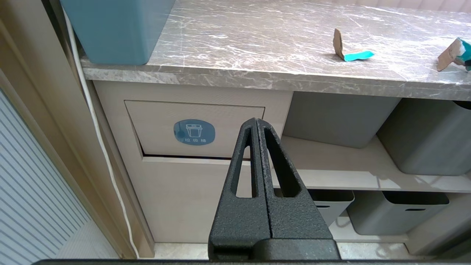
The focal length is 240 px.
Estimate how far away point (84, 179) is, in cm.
60.6
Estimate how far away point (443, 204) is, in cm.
86.9
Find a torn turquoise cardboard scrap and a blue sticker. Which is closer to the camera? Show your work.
Torn turquoise cardboard scrap: pixel (363, 54), depth ≈ 48.5 cm
Blue sticker: pixel (193, 131), depth ≈ 59.3 cm
Compare the depths: 48.5 < 59.3
Closer: torn turquoise cardboard scrap
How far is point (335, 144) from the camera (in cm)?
89.9
